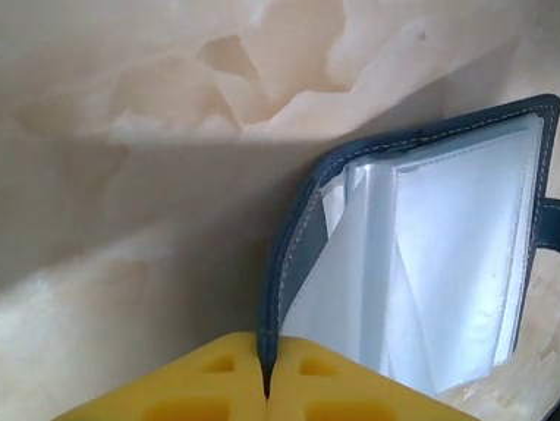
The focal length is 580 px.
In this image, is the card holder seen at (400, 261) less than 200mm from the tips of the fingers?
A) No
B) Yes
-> B) Yes
